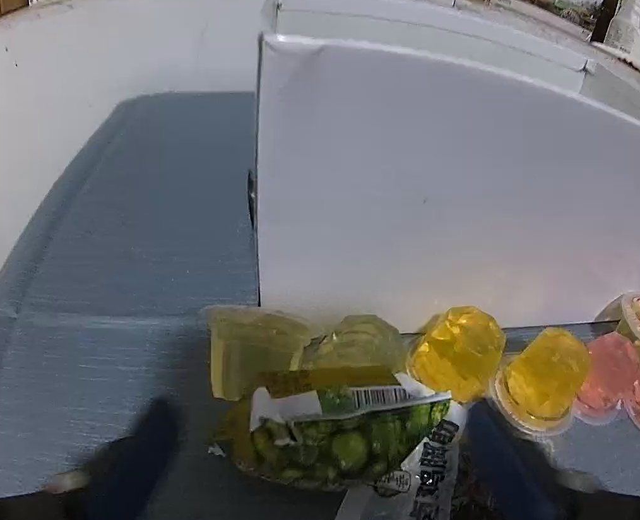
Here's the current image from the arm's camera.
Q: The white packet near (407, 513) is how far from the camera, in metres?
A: 0.116 m
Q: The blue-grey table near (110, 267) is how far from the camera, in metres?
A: 0.187 m
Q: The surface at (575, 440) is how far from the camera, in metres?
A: 0.138 m
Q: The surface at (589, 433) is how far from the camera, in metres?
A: 0.140 m
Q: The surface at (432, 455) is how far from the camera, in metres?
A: 0.130 m
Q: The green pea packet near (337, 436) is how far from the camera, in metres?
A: 0.095 m
